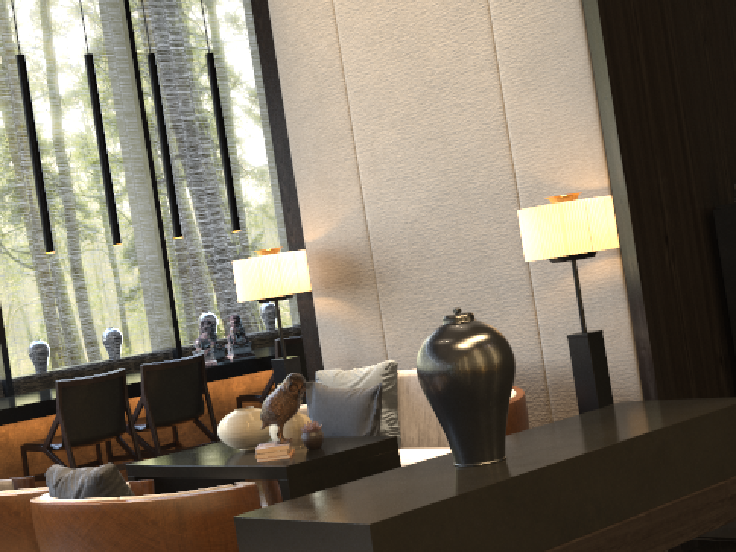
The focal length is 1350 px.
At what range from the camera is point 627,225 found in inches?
218

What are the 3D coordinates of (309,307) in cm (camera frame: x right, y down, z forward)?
(-31, 17, 700)

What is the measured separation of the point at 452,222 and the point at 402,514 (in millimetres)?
2795

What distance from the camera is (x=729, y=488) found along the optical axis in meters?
4.64

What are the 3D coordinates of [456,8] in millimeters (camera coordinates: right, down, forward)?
(396, -1200, 6069)

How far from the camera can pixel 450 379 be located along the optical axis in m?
4.15

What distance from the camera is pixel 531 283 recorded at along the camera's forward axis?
595 centimetres

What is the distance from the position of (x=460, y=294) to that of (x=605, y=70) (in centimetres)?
129

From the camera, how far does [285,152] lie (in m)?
7.00

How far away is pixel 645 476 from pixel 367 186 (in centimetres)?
264

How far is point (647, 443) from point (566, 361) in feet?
4.87

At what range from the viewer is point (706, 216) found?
19.3ft

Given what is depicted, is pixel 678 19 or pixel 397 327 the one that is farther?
pixel 397 327

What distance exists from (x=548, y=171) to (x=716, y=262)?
0.84 m

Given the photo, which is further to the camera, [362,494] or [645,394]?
[645,394]

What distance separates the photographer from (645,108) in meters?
5.67

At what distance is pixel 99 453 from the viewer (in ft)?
26.3

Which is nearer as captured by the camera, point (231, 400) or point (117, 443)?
point (117, 443)

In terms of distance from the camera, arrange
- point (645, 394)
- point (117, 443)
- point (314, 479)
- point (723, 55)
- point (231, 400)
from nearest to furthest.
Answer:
point (314, 479), point (645, 394), point (723, 55), point (117, 443), point (231, 400)

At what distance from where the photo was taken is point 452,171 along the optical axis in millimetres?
6197

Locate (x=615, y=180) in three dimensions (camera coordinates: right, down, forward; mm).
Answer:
(1007, -392, 5572)

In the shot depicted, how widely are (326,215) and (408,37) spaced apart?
41.2 inches

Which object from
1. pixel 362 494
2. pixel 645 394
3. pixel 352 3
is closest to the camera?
pixel 362 494
